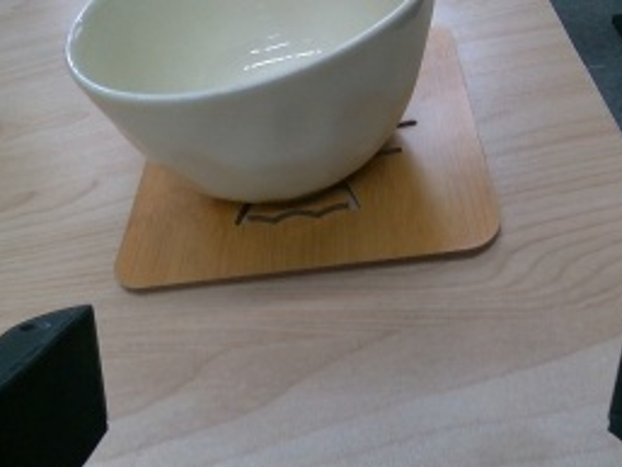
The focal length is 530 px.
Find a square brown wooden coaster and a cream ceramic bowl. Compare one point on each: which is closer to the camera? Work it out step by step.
Square brown wooden coaster: pixel (412, 209), depth ~ 18.4 cm
Cream ceramic bowl: pixel (252, 90), depth ~ 13.3 cm
Compare the depths: 13.3 < 18.4
Answer: cream ceramic bowl
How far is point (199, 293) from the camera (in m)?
0.187
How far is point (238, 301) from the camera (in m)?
0.181
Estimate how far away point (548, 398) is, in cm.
14.0
